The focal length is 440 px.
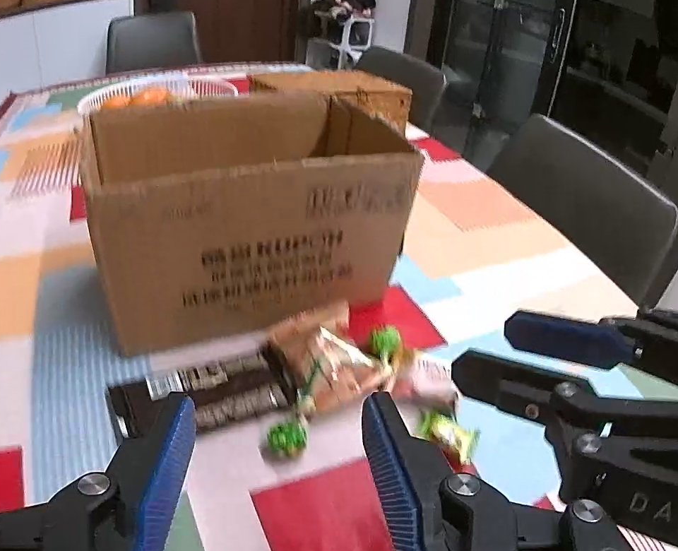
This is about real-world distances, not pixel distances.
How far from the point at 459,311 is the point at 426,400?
130 mm

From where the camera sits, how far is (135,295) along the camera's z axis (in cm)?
26.0

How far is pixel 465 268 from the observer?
0.457 metres

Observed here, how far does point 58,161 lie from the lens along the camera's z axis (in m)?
0.543

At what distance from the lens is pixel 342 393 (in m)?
0.290

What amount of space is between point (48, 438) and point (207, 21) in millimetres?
2438

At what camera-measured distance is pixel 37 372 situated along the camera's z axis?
10.53 inches

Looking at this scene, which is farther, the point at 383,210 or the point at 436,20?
the point at 436,20

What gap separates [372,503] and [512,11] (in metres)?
1.790

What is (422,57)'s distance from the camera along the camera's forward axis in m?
1.897

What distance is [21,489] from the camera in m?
0.196

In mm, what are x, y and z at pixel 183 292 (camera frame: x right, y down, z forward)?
(-104, 11, 279)

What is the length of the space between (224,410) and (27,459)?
0.469ft

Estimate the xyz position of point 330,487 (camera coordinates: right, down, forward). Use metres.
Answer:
(-0.002, 0.132, 0.249)

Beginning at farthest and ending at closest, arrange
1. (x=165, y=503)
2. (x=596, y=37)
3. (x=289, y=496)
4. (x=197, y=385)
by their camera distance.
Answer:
(x=596, y=37), (x=197, y=385), (x=289, y=496), (x=165, y=503)

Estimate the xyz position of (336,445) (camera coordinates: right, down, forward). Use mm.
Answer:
(0, 112, 274)

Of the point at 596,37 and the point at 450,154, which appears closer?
the point at 450,154

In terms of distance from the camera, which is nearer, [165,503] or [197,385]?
[165,503]

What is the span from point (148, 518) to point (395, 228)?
0.285 meters

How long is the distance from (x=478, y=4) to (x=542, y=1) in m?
0.368

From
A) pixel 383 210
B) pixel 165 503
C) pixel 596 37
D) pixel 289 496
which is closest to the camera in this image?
pixel 165 503

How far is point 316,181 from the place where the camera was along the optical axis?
0.268 m

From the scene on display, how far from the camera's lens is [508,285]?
448mm
